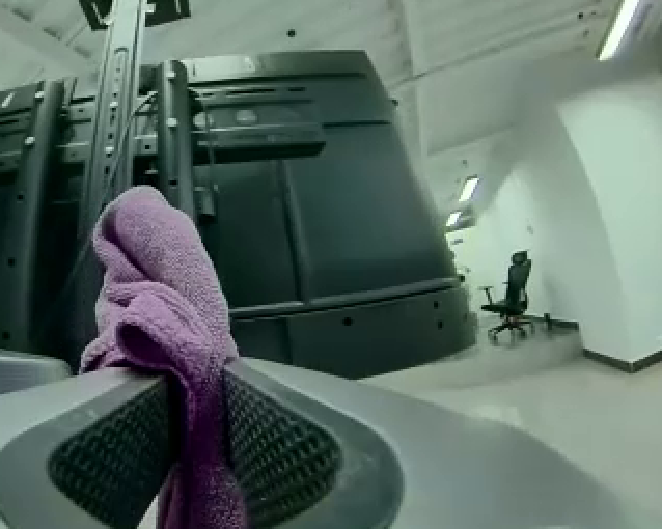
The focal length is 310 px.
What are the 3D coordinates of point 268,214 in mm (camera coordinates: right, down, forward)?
(-97, -79, 500)

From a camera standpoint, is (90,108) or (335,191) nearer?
(90,108)

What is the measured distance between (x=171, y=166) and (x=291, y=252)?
0.748 ft

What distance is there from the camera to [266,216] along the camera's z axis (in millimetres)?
498

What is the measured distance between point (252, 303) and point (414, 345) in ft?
0.790

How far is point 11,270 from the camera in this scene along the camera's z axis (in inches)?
9.56

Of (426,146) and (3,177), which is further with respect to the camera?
(426,146)

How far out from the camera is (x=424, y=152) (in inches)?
158.41

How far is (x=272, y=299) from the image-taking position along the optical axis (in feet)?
1.513

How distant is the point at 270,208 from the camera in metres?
0.505

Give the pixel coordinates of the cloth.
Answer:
[158, 308]

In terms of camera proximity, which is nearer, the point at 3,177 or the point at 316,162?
the point at 3,177

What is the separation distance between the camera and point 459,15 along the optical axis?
2.049 meters

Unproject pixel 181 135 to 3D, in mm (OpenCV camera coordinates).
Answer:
(-184, -165, 348)

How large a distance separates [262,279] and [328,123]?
330 millimetres

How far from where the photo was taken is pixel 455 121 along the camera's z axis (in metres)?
3.574

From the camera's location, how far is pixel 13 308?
237 millimetres

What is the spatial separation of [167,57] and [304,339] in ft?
7.150
